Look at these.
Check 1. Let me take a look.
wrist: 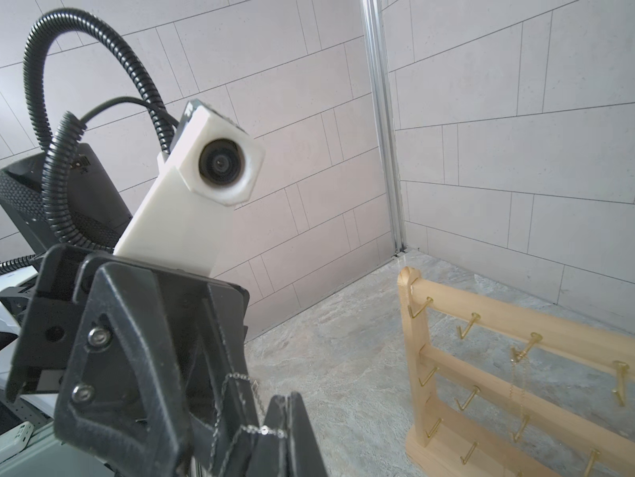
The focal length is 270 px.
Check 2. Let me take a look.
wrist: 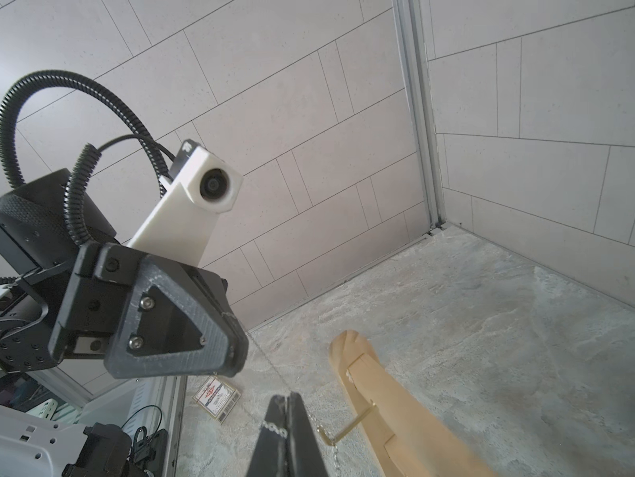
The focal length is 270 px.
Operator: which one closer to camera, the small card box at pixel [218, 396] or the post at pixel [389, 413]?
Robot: Going with the post.
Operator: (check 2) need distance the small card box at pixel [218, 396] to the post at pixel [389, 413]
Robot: Somewhere around 47.2 cm.
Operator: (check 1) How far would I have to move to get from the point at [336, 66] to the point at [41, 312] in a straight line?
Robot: It comes to 76.6 cm.
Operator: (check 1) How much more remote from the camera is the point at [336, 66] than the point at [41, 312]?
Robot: Around 60.6 cm, I think.
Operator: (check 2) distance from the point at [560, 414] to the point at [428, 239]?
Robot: They're about 37.9 cm apart.
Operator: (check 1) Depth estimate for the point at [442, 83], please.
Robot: That's 63.5 cm.
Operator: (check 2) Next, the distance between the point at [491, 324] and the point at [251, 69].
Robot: 59.4 cm or so.
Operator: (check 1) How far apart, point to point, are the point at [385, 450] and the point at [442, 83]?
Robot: I get 67.3 cm.
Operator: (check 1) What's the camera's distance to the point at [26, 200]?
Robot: Looks like 15.0 cm.
